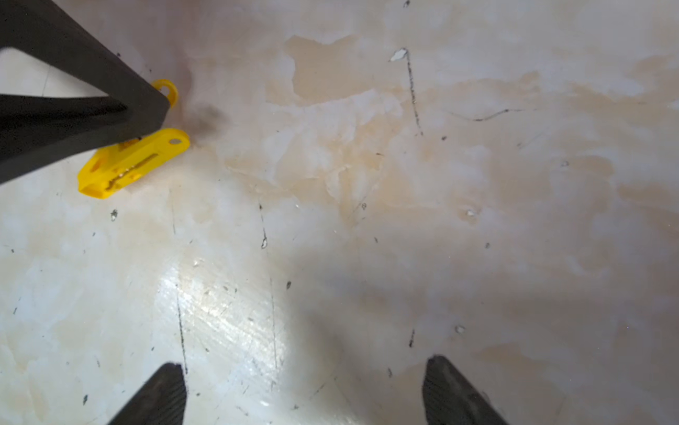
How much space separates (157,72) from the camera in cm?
16.0

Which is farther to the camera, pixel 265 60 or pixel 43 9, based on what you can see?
pixel 265 60

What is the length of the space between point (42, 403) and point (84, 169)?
0.348 feet

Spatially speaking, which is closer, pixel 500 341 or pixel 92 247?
pixel 500 341

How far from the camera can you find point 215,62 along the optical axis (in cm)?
15.7

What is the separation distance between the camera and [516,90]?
14.1 centimetres

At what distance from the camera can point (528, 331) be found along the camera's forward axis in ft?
0.45

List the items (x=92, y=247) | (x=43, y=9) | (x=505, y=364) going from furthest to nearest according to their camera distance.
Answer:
1. (x=92, y=247)
2. (x=505, y=364)
3. (x=43, y=9)

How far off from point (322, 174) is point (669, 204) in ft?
0.40

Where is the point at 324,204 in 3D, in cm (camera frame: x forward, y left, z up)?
(14.7, 0.7, 0.4)

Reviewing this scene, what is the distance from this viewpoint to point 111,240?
158 mm

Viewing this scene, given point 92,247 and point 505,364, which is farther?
point 92,247

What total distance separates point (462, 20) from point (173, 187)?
0.14 metres

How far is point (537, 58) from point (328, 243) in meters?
0.11

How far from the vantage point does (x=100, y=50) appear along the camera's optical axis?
0.10 meters

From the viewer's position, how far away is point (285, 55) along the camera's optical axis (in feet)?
0.50

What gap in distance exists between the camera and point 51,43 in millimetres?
88

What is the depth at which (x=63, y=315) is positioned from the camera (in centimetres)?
15.9

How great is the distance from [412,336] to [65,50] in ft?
0.48

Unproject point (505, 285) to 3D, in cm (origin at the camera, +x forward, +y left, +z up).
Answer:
(13.8, -6.0, -2.4)

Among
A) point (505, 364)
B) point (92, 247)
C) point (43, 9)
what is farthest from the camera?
point (92, 247)

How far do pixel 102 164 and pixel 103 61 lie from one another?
50mm

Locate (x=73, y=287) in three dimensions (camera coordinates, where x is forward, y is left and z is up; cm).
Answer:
(16.0, 12.8, -3.4)
